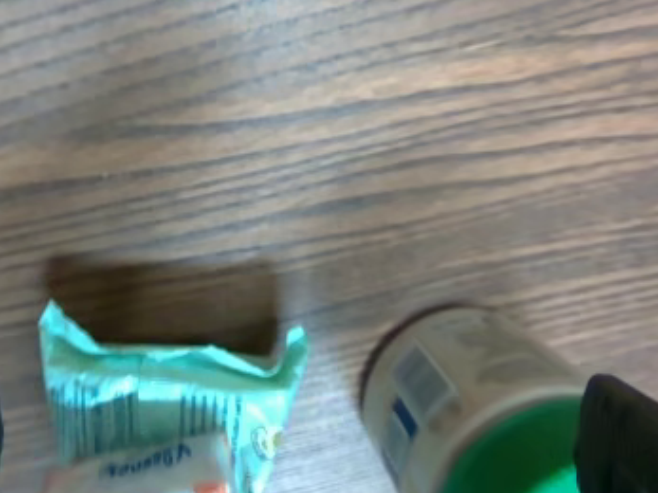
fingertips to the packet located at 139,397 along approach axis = 5.9 centimetres
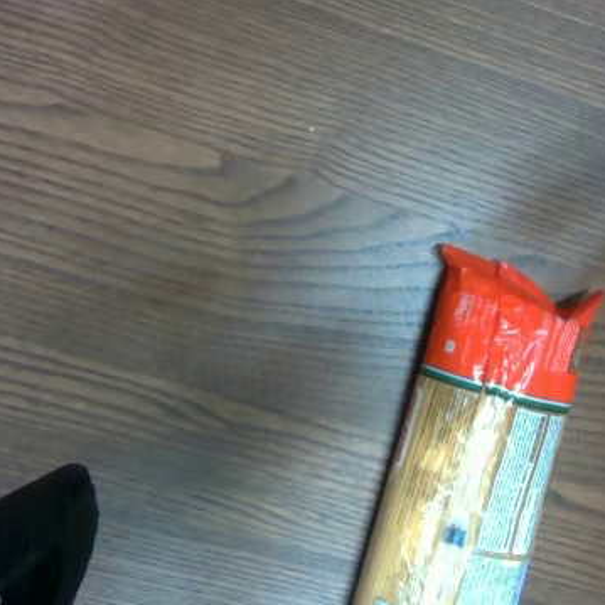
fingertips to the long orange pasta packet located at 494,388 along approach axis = 15.5 centimetres
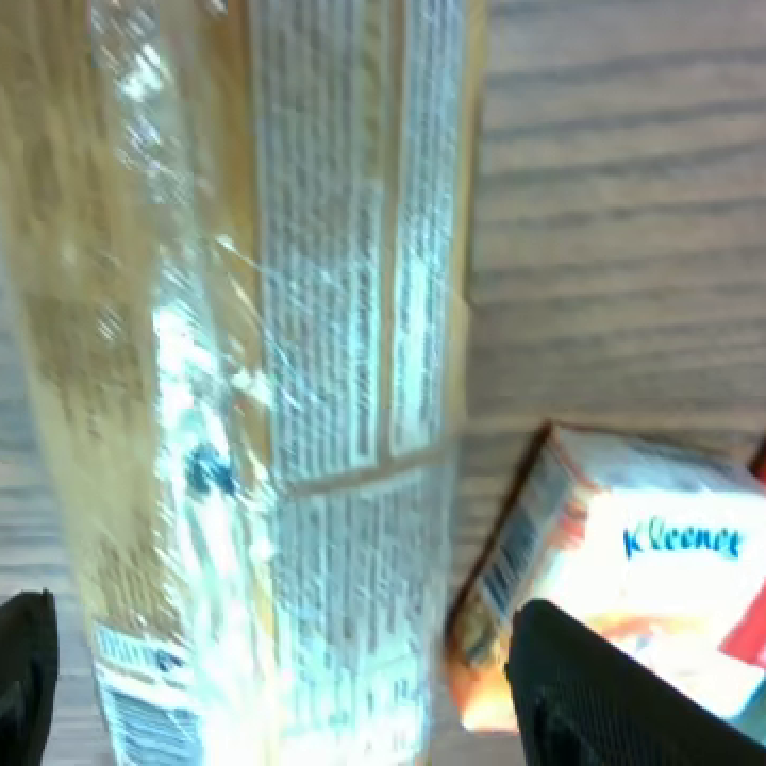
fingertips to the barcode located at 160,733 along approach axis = 3.4 centimetres
